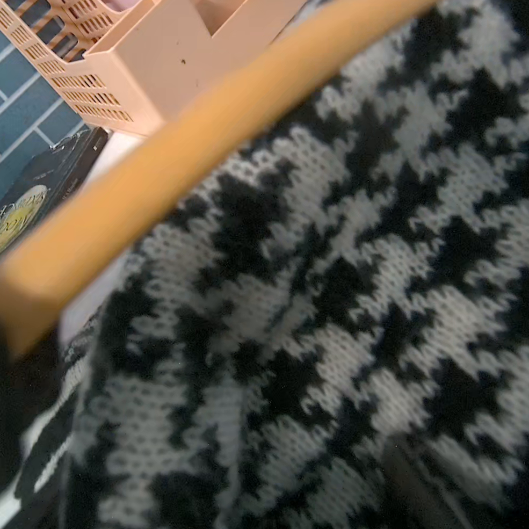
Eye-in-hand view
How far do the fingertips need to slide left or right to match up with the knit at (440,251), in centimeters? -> right 5 centimeters
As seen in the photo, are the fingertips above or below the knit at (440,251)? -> below
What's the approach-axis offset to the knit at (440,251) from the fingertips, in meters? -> about 0.02 meters
